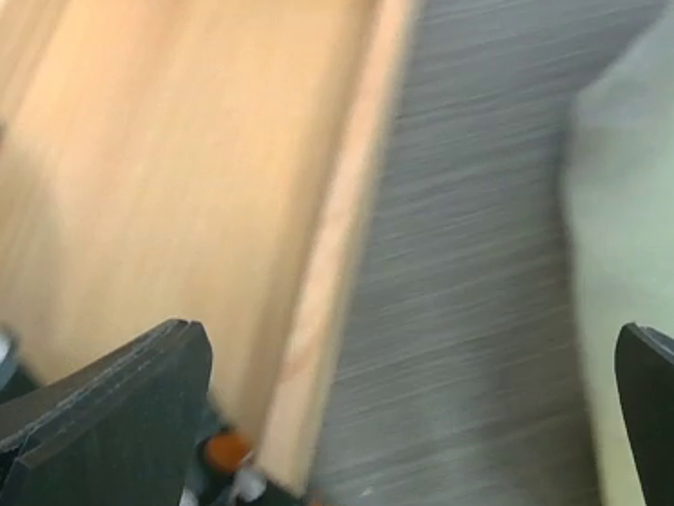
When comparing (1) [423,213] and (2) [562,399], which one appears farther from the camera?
(1) [423,213]

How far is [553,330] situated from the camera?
1.257ft

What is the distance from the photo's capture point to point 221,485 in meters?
0.326

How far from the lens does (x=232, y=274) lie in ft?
1.329

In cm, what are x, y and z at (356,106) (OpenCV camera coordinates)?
(1.0, -7.6, 37.3)

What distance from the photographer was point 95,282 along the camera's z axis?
1.345ft

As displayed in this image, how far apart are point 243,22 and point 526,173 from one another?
0.204m

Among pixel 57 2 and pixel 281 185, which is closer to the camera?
pixel 281 185

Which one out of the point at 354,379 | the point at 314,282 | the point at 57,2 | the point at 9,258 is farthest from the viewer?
the point at 57,2

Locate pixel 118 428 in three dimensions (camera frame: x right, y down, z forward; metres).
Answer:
(-0.032, 0.026, 0.111)

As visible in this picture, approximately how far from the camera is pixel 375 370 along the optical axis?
1.259ft

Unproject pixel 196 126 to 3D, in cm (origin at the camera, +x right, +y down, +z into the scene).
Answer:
(-8.3, -7.6, 44.0)

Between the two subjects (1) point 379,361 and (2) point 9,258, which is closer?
(1) point 379,361

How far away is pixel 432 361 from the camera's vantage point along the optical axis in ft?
1.258

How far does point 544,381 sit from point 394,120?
0.180m

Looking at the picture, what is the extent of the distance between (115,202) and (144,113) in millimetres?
59

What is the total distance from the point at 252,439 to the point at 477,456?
0.116 meters

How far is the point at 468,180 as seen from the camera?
419mm

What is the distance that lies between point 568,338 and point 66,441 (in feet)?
1.080

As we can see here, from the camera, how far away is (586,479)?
356mm

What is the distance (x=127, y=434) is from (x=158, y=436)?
14 mm

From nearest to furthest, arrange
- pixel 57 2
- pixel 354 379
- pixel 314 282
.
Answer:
pixel 314 282 → pixel 354 379 → pixel 57 2

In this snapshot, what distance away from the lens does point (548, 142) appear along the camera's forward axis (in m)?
0.424
